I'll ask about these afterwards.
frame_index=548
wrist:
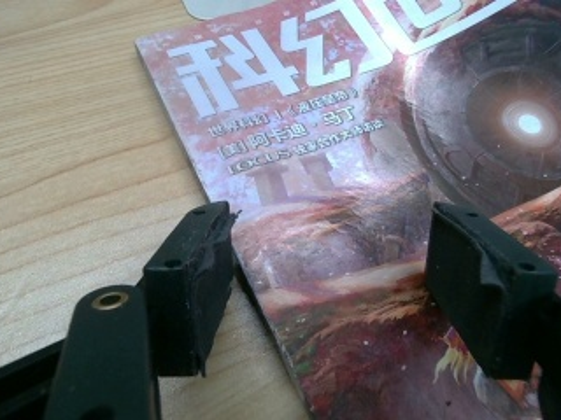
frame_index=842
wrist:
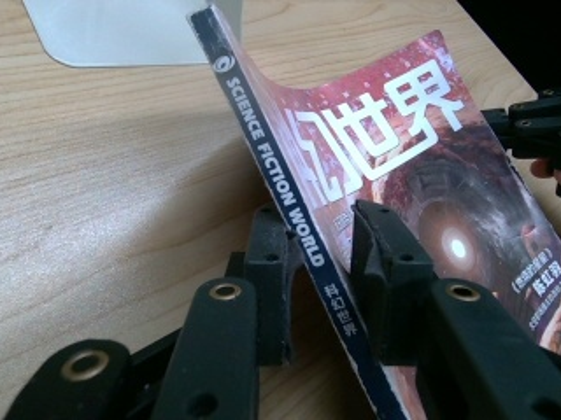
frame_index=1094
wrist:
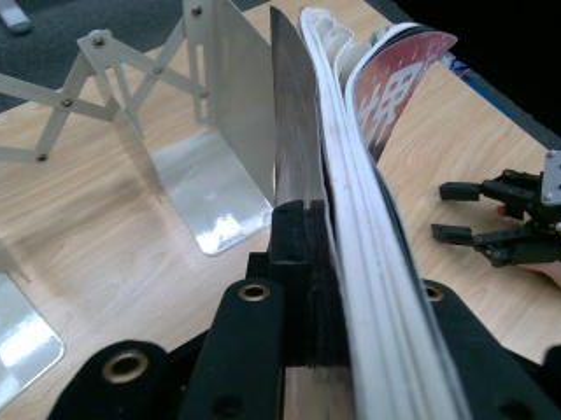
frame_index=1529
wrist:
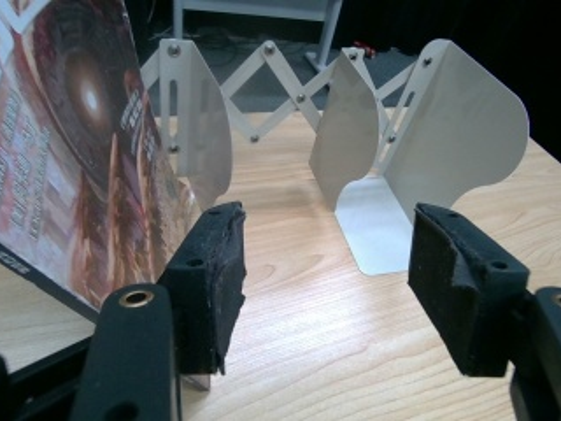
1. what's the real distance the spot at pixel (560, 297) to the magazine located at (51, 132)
18.0cm
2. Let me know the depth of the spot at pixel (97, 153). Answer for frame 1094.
39.8cm
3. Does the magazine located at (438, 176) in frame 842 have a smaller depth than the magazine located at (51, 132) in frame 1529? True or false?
false
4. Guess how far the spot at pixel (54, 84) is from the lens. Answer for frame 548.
14.5cm
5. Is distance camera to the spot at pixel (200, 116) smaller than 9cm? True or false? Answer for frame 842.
false
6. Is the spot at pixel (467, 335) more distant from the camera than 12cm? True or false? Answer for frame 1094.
false
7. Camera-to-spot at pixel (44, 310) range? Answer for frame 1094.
32.3cm
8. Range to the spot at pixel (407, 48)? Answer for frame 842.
20.2cm
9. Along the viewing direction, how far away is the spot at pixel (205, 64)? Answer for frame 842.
18.0cm
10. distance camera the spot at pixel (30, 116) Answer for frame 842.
12.8cm
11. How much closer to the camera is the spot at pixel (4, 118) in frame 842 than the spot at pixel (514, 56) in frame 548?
3.5cm
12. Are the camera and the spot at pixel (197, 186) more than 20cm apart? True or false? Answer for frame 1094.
true
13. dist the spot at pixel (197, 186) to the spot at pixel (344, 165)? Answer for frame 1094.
33.1cm
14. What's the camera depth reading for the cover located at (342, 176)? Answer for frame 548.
11.6cm
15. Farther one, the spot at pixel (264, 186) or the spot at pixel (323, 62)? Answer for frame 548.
the spot at pixel (323, 62)
